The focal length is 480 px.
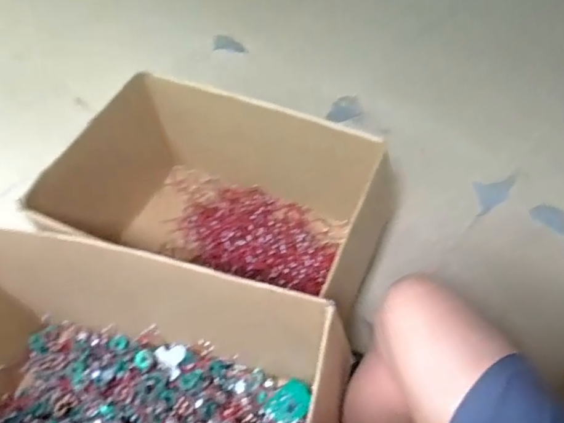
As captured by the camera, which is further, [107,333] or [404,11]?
[404,11]

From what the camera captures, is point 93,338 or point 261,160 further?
point 261,160

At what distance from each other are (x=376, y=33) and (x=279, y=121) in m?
0.718

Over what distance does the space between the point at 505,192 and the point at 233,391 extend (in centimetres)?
87.3

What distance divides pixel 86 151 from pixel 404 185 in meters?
0.989

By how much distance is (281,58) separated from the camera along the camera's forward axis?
1.553 metres

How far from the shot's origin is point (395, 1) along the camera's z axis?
1799 mm

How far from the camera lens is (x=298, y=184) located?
3.996 ft

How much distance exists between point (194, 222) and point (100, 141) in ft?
1.001

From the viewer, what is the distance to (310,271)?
1.100 metres

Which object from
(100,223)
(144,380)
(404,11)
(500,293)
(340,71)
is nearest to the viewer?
(144,380)

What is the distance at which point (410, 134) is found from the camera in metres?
1.481

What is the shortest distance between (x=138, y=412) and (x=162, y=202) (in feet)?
1.767

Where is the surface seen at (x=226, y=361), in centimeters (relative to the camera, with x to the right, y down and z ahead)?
(-11.4, 31.2, 99.3)

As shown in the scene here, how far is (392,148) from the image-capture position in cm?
155.0

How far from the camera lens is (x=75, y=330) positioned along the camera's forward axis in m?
1.041

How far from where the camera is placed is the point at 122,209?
118.9cm

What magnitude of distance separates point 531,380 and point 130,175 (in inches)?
38.11

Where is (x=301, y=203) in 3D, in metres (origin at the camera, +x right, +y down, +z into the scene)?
(0.050, -0.020, 1.242)

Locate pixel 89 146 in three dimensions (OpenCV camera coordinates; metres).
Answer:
(-0.414, -0.140, 1.031)

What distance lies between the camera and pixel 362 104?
151.8 centimetres

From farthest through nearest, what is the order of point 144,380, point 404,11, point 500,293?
1. point 404,11
2. point 500,293
3. point 144,380

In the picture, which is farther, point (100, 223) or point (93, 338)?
point (100, 223)
